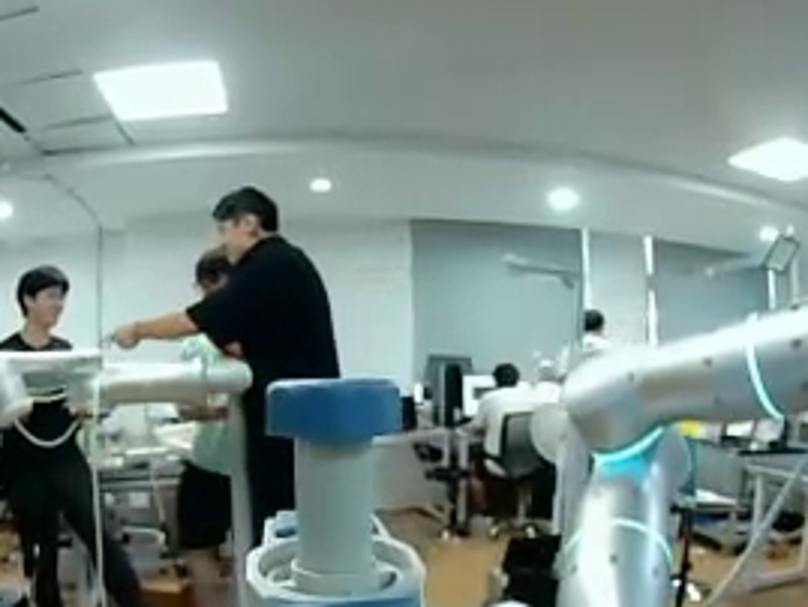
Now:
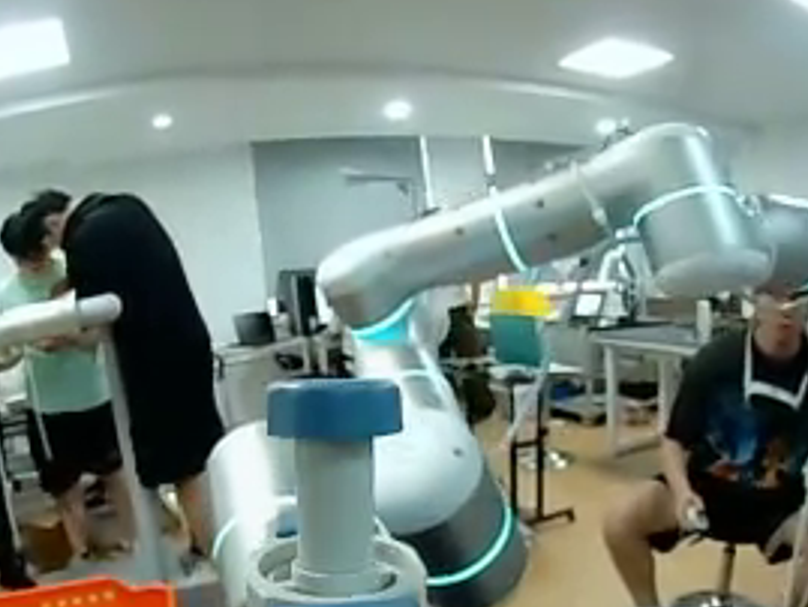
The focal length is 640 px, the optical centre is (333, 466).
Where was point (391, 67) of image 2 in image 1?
[559, 153]
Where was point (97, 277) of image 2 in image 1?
[237, 341]
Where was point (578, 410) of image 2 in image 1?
[718, 536]
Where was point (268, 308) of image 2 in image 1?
[414, 393]
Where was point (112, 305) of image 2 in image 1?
[242, 373]
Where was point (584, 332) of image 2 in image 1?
[734, 454]
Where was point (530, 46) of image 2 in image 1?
[701, 141]
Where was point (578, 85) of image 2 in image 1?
[744, 187]
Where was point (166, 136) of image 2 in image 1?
[324, 201]
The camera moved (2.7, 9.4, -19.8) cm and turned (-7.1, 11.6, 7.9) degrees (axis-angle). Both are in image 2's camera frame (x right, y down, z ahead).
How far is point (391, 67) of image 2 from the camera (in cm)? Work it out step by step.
Same point in image 1: (559, 153)
Lens distortion: too large to triangulate
Depth by eye: about 370.1 cm
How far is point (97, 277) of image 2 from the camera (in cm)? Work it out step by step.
Same point in image 1: (237, 341)
Lens distortion: too large to triangulate
Depth by eye: about 196.0 cm
